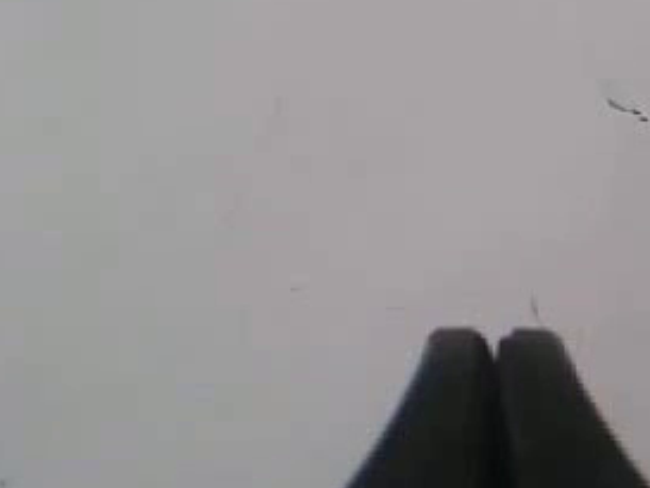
The depth at pixel 541,263 is 20 centimetres.
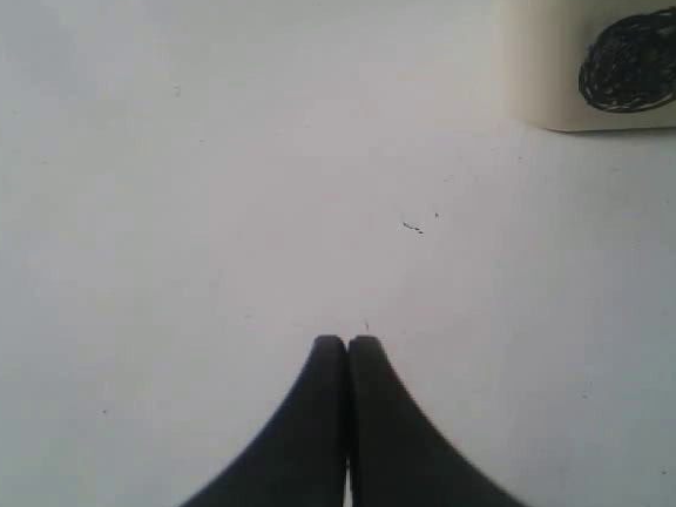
The depth at pixel 311,107 is 28 centimetres.
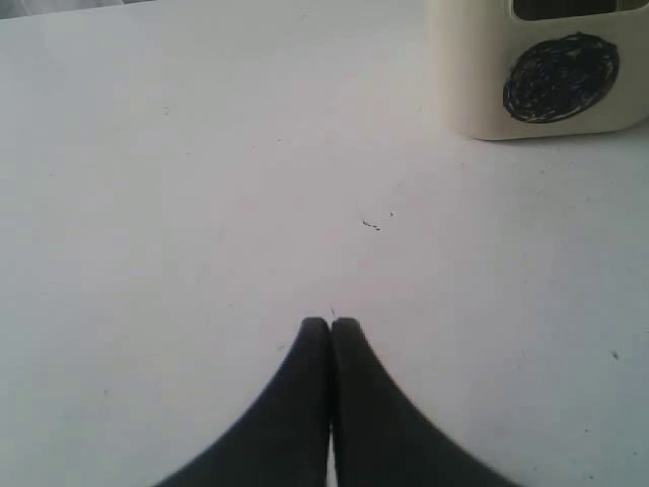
The depth at pixel 18,316 is 22 centimetres.
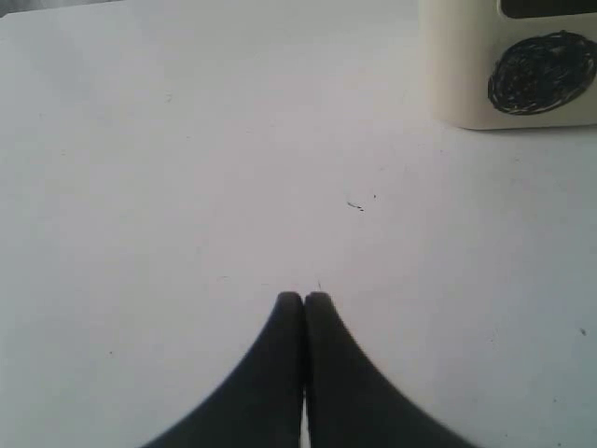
The depth at pixel 280,92 is 44 centimetres.
